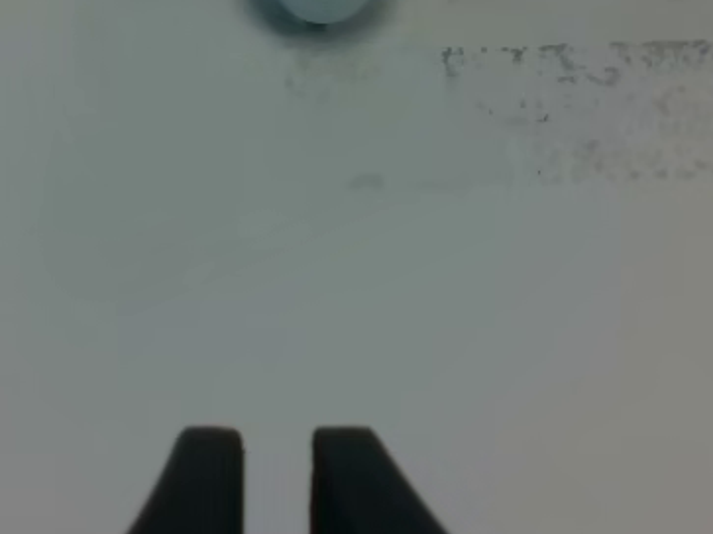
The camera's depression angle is 59°.
